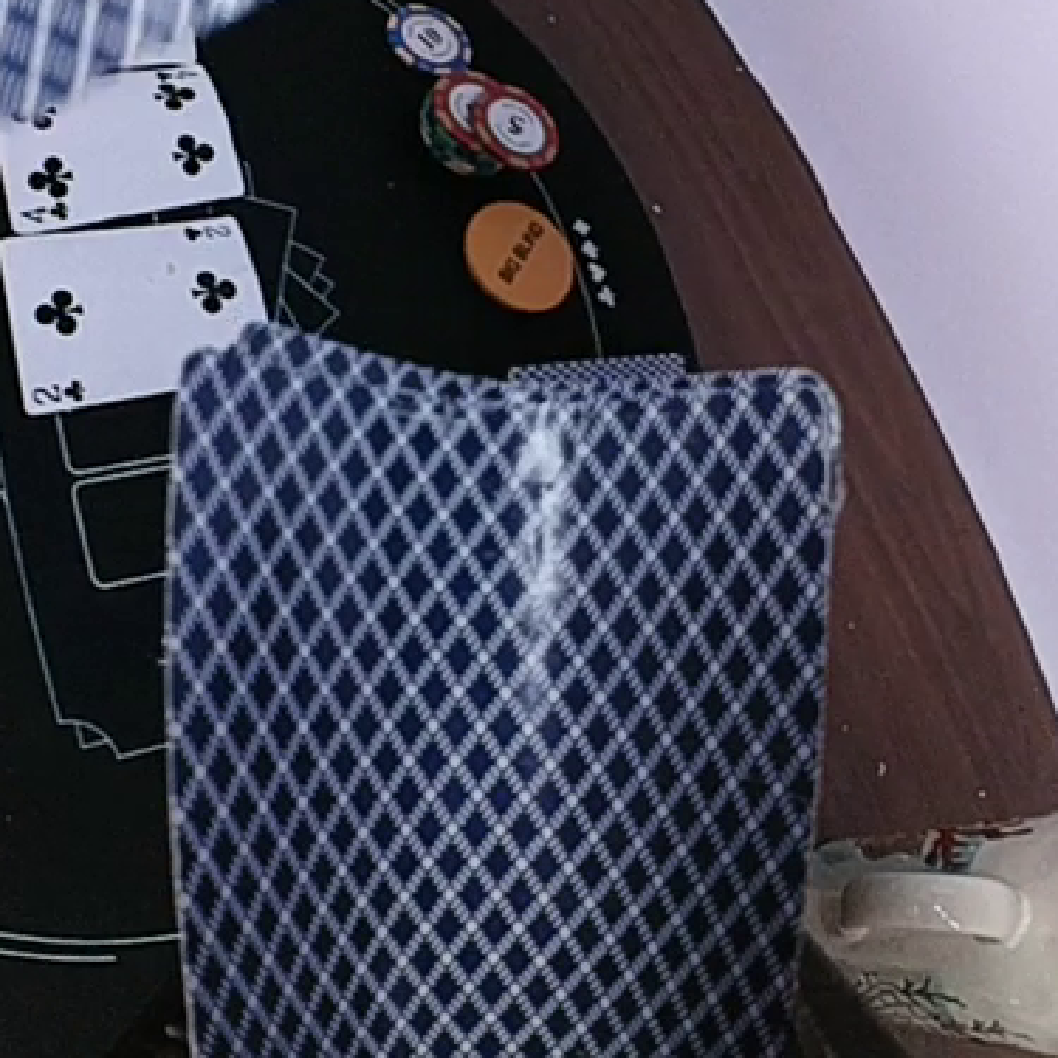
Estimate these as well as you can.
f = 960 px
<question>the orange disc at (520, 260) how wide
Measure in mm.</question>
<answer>48 millimeters.</answer>
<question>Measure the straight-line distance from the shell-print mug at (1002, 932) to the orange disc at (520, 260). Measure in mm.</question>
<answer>298 millimeters.</answer>
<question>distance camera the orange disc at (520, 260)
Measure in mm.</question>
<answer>376 millimeters.</answer>
